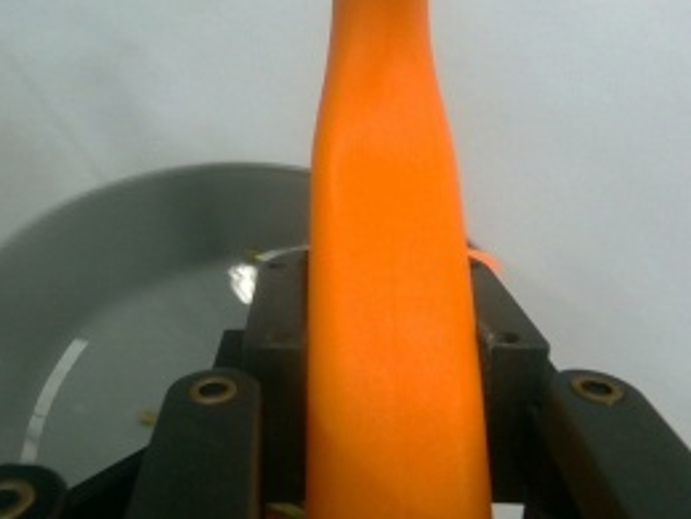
Prompt: Tell me the distance from the viewpoint to point column 43, row 461. Answer in cm.
Response: 17.5 centimetres from the camera.

Prompt: How much distance separates the camera from point column 147, row 115? Answer in cm.
Response: 24.9 centimetres from the camera.

Prompt: How far away from the viewer does point column 397, row 33 sit? Answer in cm.
Response: I'd say 9.6 centimetres.

Prompt: Is point column 25, row 435 more distant from the camera than 10 centimetres? (Y/N)
Response: Y.

Prompt: how about point column 30, row 371, is it farther than 30 centimetres from the camera
(Y/N)
Response: N.

Prompt: Point column 615, row 3: less than 20 centimetres from camera? (Y/N)
Response: N.

Prompt: How far from the camera would you say point column 477, row 137 is? Answer in cm.
Response: Maybe 23.0 centimetres.

Prompt: Tell me how far it is between point column 615, row 3 and point column 477, row 137. Answer in cm.
Response: About 10.2 centimetres, straight-line.

